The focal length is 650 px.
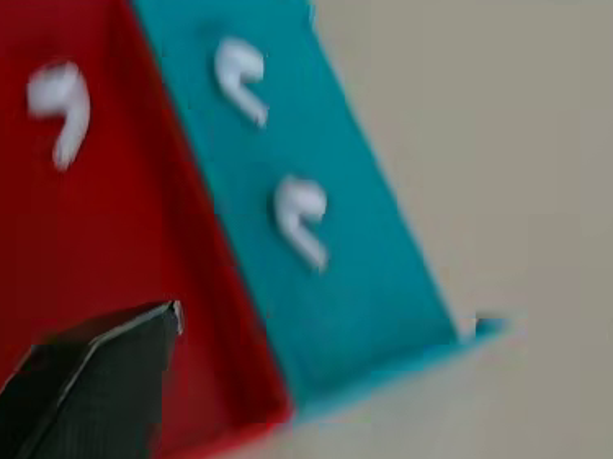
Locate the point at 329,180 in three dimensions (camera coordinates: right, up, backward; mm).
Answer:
(9, 19, -256)

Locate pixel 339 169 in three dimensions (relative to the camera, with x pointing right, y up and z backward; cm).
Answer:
(1.3, 2.4, -26.0)

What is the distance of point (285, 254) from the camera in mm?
232

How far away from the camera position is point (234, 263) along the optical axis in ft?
0.721

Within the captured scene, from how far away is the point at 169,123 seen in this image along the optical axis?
238 mm

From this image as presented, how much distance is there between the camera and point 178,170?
236 millimetres

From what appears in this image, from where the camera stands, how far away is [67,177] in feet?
0.774

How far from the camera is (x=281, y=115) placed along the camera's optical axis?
26.1 cm

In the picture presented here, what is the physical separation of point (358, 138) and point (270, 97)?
0.130 feet

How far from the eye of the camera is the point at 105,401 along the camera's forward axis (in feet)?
0.243

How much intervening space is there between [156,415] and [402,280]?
0.159 m

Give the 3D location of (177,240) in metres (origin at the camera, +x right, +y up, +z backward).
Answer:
(-0.045, -0.004, -0.235)

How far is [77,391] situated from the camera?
0.068 metres

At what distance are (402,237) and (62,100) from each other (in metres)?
0.135

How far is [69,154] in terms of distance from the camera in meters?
0.238
